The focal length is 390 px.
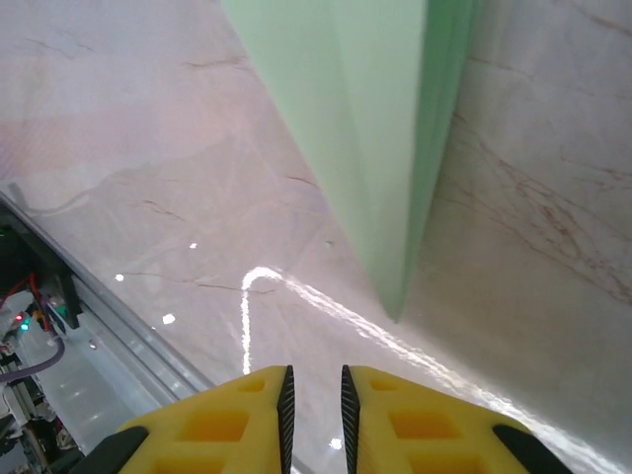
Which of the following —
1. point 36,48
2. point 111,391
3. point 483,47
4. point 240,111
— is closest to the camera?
point 483,47

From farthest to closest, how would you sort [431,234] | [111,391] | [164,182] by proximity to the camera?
[111,391], [164,182], [431,234]

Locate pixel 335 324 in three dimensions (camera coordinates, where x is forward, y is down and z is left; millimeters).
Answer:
(124, 27, -8)

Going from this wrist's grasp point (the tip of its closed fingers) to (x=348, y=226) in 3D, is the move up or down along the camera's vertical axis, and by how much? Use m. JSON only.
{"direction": "up", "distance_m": 0.038}

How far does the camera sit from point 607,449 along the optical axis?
0.08m

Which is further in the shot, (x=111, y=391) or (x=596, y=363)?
(x=111, y=391)

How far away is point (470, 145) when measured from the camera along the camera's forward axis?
0.08 meters

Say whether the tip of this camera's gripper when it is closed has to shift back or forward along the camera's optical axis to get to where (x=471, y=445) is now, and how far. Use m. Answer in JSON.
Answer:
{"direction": "back", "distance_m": 0.036}

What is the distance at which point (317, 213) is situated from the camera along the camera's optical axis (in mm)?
111

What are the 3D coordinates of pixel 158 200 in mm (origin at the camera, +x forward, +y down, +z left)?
(172, -17, 68)

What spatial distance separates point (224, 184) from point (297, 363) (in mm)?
72

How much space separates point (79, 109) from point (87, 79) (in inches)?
0.90

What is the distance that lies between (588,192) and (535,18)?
1.20 inches

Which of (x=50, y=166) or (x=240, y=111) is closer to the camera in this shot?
(x=240, y=111)

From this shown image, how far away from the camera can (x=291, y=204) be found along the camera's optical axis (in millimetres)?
117

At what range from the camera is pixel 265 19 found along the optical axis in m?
0.10

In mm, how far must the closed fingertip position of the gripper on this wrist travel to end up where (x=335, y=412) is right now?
58

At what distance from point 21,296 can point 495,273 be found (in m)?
0.44

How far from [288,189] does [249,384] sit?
0.06m

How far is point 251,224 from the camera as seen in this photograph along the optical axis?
0.13 metres

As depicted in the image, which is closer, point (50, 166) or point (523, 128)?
point (523, 128)

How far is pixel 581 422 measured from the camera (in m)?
0.08

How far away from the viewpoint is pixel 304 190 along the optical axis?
0.365ft

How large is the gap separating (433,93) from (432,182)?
1.8 cm

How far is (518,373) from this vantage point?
0.09 meters

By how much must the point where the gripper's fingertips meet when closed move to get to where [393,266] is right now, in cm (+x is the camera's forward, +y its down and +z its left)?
(0.2, -2.8, -1.9)

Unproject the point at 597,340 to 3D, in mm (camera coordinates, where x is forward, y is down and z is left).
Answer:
(75, 20, -56)
